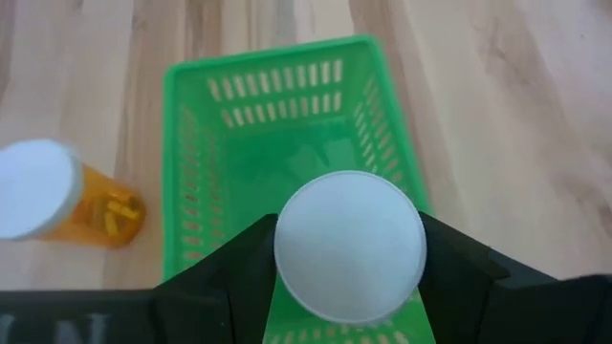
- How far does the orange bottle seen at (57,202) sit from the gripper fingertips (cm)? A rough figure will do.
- 11 centimetres
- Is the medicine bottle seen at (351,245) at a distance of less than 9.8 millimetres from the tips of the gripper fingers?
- no
